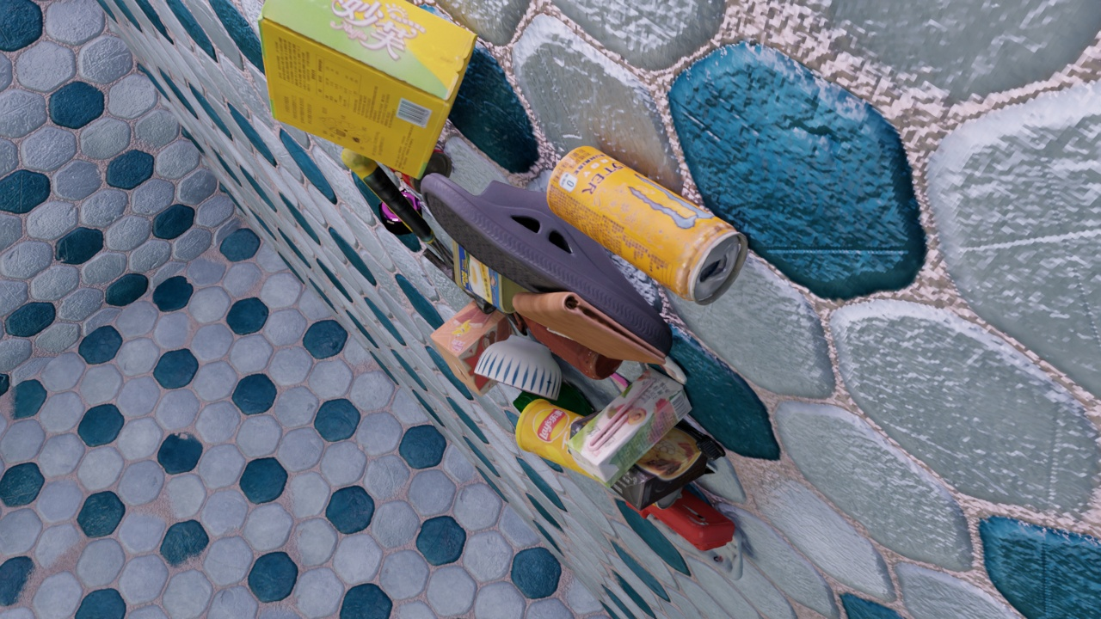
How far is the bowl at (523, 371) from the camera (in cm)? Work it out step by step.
Edge pixels: (481, 353), (562, 381)
True size across the view: about 11.3 cm
Size in pixels = sqrt((562 - 481)^2 + (381 - 353)^2) = 86 px
Focal length: about 790 px
Depth = focal length * true size / size in pixels = 790 * 11.3 / 86 = 103.8 cm
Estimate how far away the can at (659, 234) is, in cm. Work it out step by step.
Edge pixels: (557, 164), (735, 279)
True size across the view: about 15.0 cm
Size in pixels = sqrt((735 - 557)^2 + (279 - 164)^2) = 212 px
Depth = focal length * true size / size in pixels = 790 * 15.0 / 212 = 55.9 cm
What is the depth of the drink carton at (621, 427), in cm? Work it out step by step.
Edge pixels: (580, 467), (674, 379)
True size across the view: about 12.8 cm
Size in pixels = sqrt((674 - 580)^2 + (467 - 379)^2) = 129 px
Depth = focal length * true size / size in pixels = 790 * 12.8 / 129 = 78.4 cm
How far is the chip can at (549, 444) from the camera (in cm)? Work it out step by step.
Edge pixels: (529, 402), (678, 478)
True size across the view: about 20.5 cm
Size in pixels = sqrt((678 - 529)^2 + (478 - 402)^2) = 167 px
Depth = focal length * true size / size in pixels = 790 * 20.5 / 167 = 97.0 cm
